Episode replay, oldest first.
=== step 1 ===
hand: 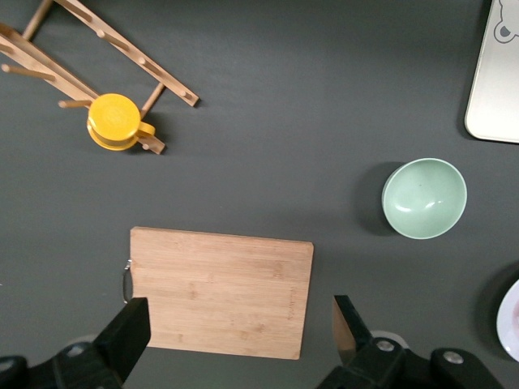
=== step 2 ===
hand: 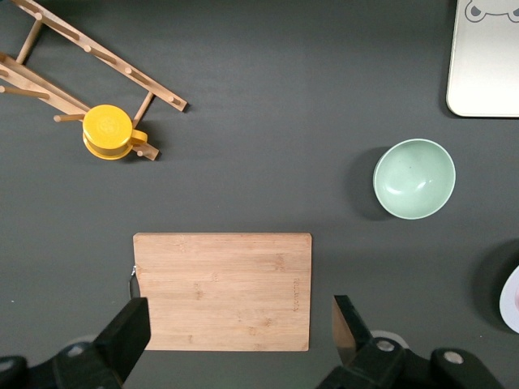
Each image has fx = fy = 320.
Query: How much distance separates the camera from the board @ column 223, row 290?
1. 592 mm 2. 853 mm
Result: 1
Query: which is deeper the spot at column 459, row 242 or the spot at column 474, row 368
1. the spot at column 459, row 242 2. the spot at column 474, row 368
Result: 1
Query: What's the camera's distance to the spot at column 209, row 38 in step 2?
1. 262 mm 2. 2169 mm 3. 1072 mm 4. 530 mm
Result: 4
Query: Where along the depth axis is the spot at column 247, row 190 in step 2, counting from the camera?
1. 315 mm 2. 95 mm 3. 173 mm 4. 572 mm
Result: 4
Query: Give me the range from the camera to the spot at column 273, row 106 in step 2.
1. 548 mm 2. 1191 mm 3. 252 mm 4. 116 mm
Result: 1
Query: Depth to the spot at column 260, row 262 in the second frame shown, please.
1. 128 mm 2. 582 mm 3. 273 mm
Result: 2
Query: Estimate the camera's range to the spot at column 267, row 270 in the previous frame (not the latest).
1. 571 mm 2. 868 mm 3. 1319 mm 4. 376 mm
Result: 1
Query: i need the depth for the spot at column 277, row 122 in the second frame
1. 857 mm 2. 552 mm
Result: 2
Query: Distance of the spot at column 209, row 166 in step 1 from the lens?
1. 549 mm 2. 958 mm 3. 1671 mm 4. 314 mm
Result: 1
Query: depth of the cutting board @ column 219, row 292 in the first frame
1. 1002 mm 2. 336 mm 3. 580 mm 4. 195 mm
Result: 3
